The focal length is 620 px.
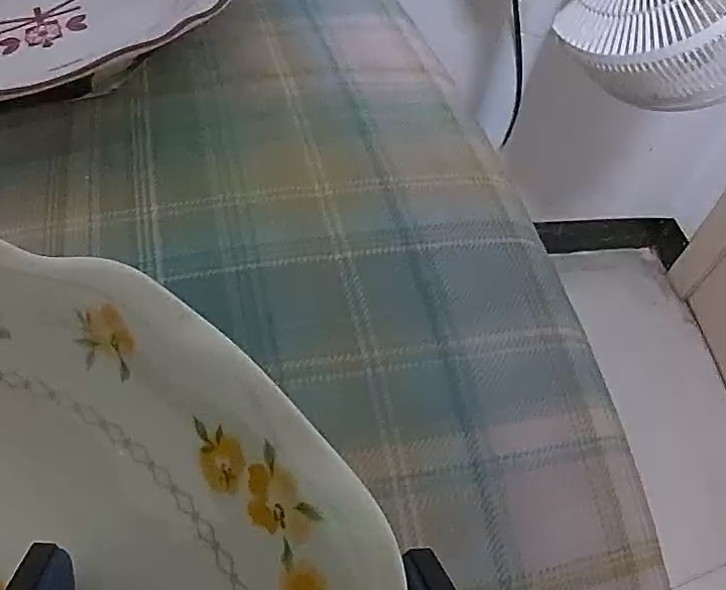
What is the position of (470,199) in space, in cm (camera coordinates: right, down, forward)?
(3.2, -2.9, 18.2)

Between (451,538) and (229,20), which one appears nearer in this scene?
(451,538)

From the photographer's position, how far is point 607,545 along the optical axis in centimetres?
12.9

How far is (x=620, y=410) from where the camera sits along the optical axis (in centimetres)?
97.3

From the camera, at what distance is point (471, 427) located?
0.462ft

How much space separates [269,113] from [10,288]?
10.9 cm

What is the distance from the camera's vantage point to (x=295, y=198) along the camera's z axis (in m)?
0.173

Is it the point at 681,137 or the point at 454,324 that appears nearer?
the point at 454,324

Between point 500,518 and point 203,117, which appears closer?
point 500,518

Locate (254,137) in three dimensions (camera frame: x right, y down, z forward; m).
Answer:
(-0.032, -0.049, 0.186)

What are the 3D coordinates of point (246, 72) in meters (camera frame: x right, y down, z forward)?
(-0.037, -0.079, 0.206)

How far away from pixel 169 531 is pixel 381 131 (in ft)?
0.453

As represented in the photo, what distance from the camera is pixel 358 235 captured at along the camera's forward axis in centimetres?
16.8

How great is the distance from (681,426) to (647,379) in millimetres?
101

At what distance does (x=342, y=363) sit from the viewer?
0.476 feet

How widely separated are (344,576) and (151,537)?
0.040 metres

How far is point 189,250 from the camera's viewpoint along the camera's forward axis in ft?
0.520

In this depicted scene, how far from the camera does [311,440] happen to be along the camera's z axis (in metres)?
0.095

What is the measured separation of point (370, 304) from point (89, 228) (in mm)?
79

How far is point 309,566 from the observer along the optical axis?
0.295ft

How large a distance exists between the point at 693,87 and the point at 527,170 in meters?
0.522

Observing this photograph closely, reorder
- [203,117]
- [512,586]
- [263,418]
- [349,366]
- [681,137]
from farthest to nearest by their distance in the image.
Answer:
[681,137], [203,117], [349,366], [512,586], [263,418]

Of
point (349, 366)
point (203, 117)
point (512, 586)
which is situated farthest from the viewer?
point (203, 117)
